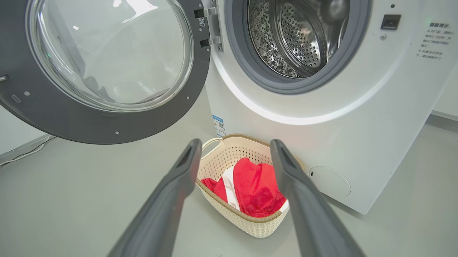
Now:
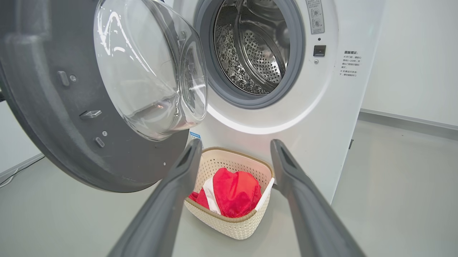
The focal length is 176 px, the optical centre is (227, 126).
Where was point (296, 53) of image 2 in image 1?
[357, 24]
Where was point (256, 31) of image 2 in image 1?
[297, 4]
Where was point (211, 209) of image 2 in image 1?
[229, 201]
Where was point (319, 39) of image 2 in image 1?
[392, 6]
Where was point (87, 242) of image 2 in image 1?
[104, 216]
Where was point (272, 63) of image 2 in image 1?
[312, 43]
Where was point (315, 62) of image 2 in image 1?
[382, 37]
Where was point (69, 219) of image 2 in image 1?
[90, 191]
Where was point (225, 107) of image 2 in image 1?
[253, 90]
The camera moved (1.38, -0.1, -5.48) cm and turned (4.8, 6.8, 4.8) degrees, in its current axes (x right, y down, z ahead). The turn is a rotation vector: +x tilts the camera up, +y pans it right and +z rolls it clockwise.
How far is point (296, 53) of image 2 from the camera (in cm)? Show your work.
Same point in image 1: (357, 24)
Lens distortion: too large to triangulate
Depth ≈ 34.6 cm
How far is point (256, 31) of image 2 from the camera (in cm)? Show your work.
Same point in image 1: (297, 4)
Lens distortion: small
Without the rotation = (297, 4) rotated by (-4.8, -6.8, -4.8) degrees = (262, 24)
Disparity in y = 24 − 31 = -7 px, too small to triangulate
Depth ≈ 69.5 cm
